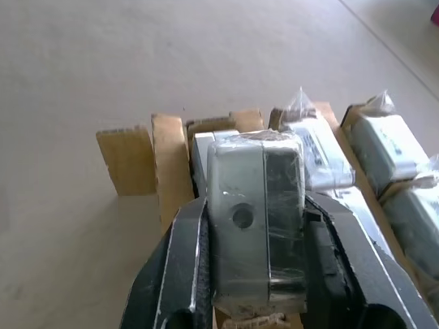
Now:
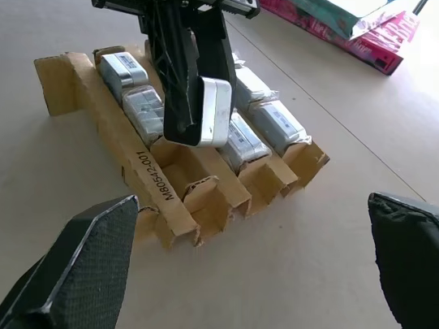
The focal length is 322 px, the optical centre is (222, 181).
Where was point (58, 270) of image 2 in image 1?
on the gripper
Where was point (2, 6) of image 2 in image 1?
[107, 24]
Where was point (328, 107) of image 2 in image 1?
out of view
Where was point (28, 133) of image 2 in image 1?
[81, 227]
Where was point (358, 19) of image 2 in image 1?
out of view
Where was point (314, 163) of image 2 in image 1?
out of view
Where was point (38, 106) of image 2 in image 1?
[106, 179]
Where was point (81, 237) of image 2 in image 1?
on the gripper
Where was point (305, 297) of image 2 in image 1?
out of view
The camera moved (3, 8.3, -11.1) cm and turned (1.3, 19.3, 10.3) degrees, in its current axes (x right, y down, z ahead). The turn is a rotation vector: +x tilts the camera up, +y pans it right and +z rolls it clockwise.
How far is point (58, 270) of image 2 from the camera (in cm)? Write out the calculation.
Same point in image 1: it moves with the camera, so can't triangulate
Estimated depth ≈ 6.0 cm
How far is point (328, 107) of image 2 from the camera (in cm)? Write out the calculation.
Same point in image 1: out of view, so can't triangulate
Estimated depth ≈ 36.1 cm
